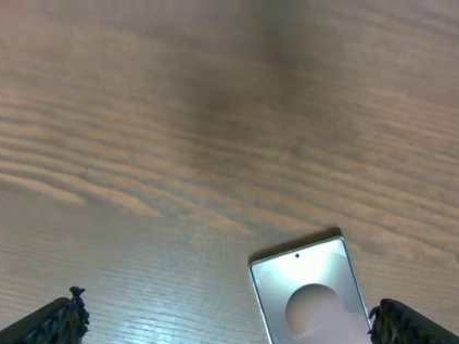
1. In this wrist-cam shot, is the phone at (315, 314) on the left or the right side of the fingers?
right
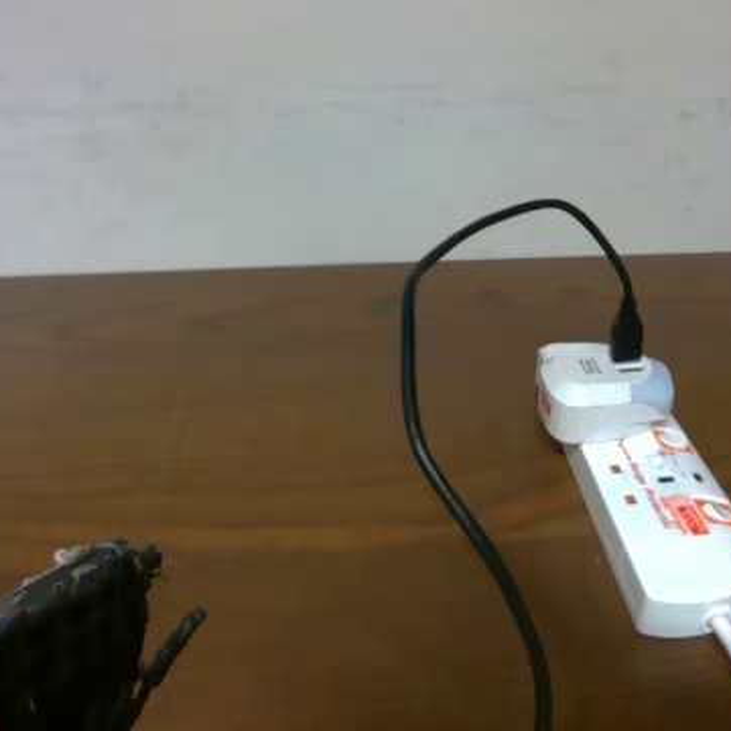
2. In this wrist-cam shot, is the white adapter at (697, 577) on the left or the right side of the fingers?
right
